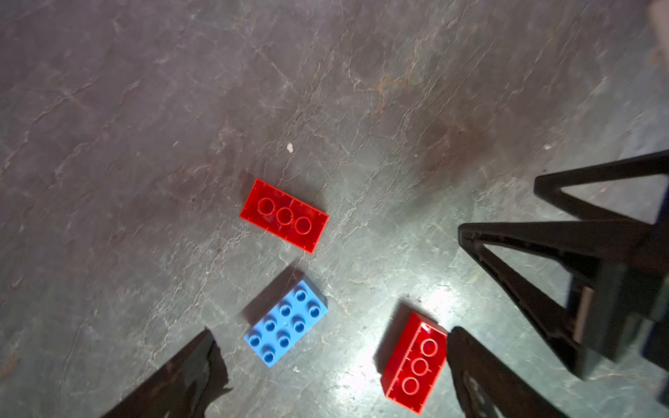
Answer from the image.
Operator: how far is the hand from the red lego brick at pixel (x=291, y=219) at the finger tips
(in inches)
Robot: Around 4.1 inches to the red lego brick at pixel (x=291, y=219).
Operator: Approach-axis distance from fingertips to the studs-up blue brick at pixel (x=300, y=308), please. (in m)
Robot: Still 0.071 meters.
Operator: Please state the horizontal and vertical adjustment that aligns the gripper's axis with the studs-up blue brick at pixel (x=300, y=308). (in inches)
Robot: The in-plane displacement from the gripper axis to the studs-up blue brick at pixel (x=300, y=308) amounts to 1.0 inches to the left and 2.5 inches down.
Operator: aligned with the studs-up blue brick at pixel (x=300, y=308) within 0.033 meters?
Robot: no
